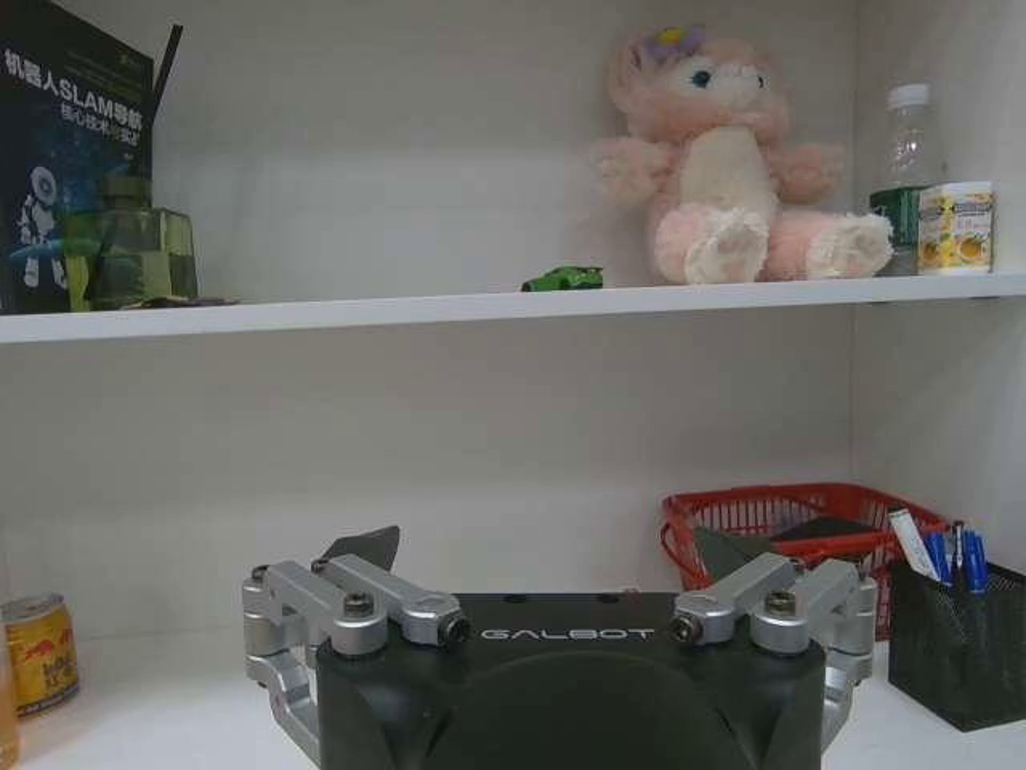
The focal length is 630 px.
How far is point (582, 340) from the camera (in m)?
0.717
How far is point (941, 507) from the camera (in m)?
0.628
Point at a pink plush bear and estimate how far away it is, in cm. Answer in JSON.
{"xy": [725, 161], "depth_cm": 59.3}
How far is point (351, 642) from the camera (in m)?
0.130
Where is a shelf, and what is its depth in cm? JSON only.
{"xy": [403, 307], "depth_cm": 45.4}
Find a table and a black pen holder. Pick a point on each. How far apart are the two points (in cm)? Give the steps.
Table: pixel (146, 730), depth ≈ 53.3 cm
Black pen holder: pixel (957, 644), depth ≈ 48.6 cm
Gap in the image plane ≈ 66.3 cm
Depth gap = 53.3 − 48.6 = 4.7 cm
Total distance = √(gap in the image plane² + depth gap²) = √(66.3² + 4.7²) = 66.5 cm
